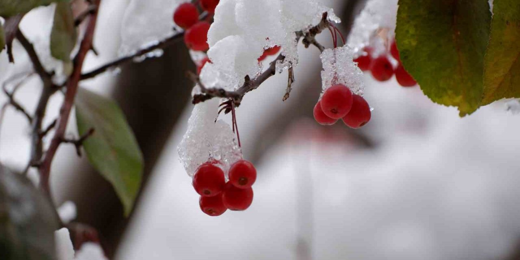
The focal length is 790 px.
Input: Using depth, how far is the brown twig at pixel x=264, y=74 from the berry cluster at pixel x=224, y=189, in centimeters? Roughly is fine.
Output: 4 centimeters.
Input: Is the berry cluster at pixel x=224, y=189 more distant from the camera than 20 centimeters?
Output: Yes.
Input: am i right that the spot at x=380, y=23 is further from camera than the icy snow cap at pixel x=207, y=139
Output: Yes.
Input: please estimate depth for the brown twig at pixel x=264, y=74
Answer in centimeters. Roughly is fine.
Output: 21 centimeters.
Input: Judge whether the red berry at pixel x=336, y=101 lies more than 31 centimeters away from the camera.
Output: No.
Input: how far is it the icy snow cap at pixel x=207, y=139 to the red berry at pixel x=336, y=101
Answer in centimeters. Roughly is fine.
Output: 4 centimeters.
